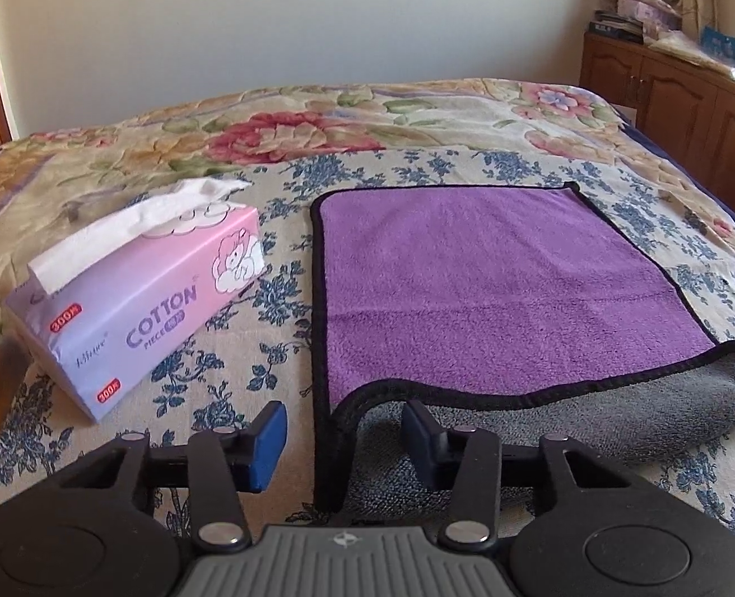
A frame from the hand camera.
Please report the distance between the lens and the spot at x=572, y=314. [millimeters] A rough figure will do.
Roughly 255 mm.
The spot at x=548, y=213 or the spot at x=645, y=41, farther from camera?
The spot at x=645, y=41.
How far is the spot at x=572, y=314 from the spot at x=153, y=466? [millimeters] A rough figure will do.
Roughly 256 mm.
The spot at x=530, y=340 is how far from the camera? [millimeters] A rough figure will do.
Roughly 236 mm.
Estimate the real-world distance between the spot at x=530, y=340 and the spot at x=548, y=213. [millimeters] A rough figure will do.
Roughly 190 mm.
At what distance from the camera does the spot at x=559, y=38 appear? [millimeters] A rough figure will do.
Roughly 1435 mm.
What is the distance between the camera and the spot at x=153, y=466? [millimeters] A rough figure will do.
Roughly 84 mm.
